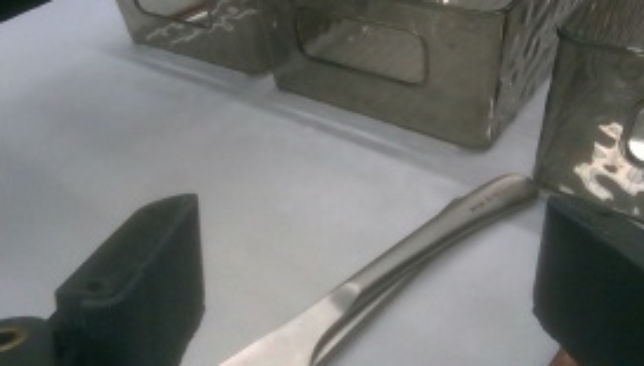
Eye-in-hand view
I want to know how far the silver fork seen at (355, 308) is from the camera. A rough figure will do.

~21 cm

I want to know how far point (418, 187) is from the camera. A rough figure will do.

~26 cm

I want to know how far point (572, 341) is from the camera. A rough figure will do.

~9 cm

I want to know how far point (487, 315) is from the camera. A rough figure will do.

~20 cm

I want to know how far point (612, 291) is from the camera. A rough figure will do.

~8 cm

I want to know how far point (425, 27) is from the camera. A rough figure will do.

~24 cm

